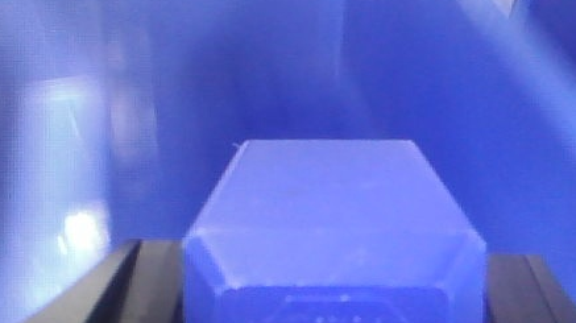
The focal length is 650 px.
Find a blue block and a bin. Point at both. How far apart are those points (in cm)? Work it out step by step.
Blue block: at (336, 260), depth ~ 8.6 cm
Bin: at (137, 23), depth ~ 47.3 cm
Gap in the image plane ~ 16.9 cm
Depth gap = 47.3 - 8.6 = 38.7 cm
Distance = sqrt(gap in the image plane**2 + depth gap**2) = sqrt(16.9**2 + 38.7**2) = 42.2 cm
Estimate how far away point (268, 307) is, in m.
0.083
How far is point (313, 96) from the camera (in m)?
0.493
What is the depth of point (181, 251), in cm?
10.1
